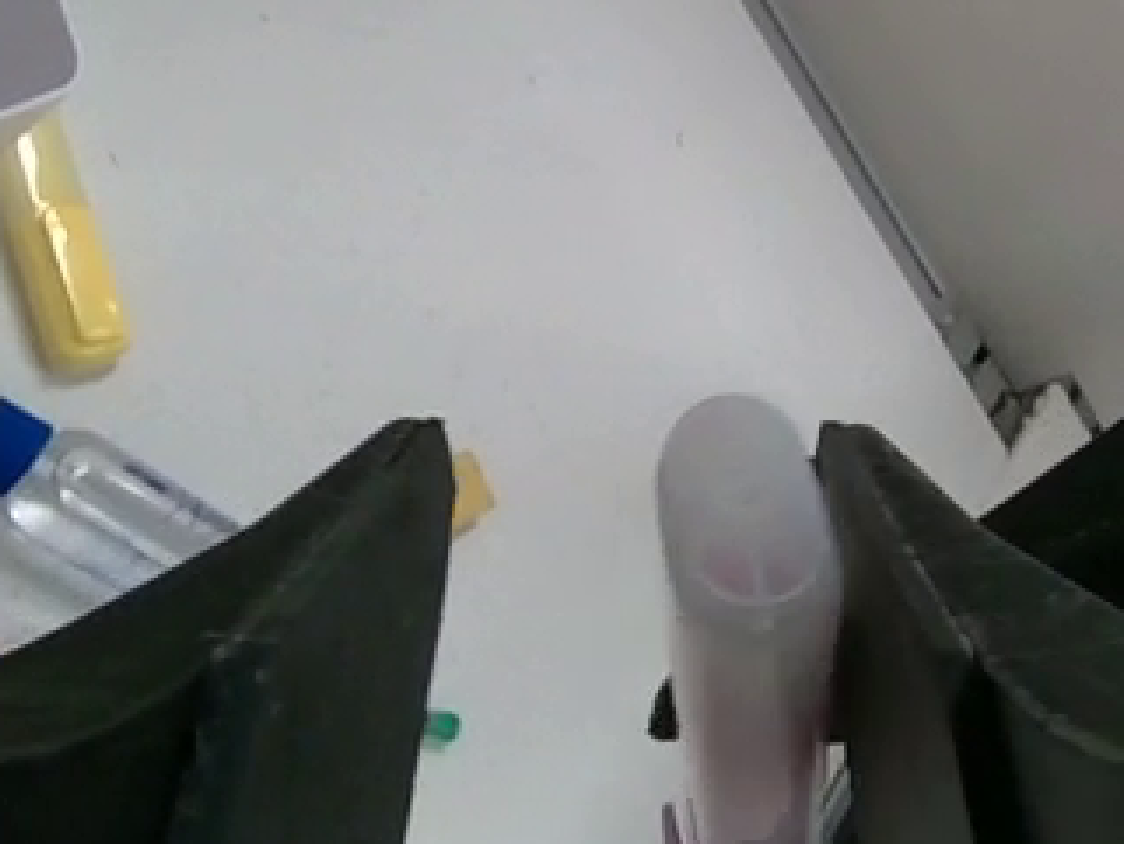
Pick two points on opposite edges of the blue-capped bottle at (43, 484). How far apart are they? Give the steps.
Actual size: about 3.0 cm
Opposite edges: (13, 532), (76, 432)
Size in the image = sqrt((76 - 13)^2 + (532 - 432)^2) = 118 px
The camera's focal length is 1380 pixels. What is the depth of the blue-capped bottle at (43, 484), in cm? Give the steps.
Depth = focal length * actual size / size in the image = 1380 * 3.0 / 118 = 35.1 cm
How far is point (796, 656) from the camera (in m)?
0.12
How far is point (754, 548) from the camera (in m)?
0.11
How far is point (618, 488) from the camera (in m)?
0.53
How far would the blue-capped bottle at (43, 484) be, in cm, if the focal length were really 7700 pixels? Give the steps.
Depth = focal length * actual size / size in the image = 7700 * 3.0 / 118 = 195.8 cm
